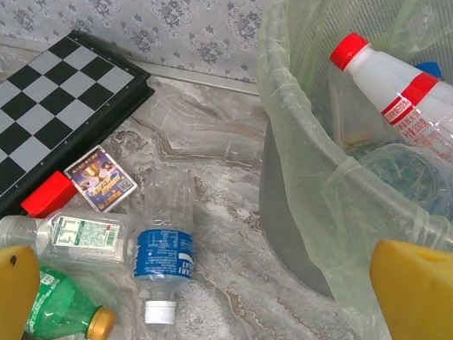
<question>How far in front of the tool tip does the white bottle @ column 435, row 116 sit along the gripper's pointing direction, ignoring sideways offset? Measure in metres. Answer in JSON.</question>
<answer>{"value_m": 0.152}</answer>
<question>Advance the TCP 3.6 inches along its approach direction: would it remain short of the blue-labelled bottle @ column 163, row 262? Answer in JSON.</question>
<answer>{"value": true}</answer>
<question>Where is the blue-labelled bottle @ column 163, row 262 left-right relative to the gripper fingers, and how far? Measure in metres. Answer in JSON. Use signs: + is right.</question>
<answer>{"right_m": -0.038}</answer>
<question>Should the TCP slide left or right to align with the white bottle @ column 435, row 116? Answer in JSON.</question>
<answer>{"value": "right"}</answer>
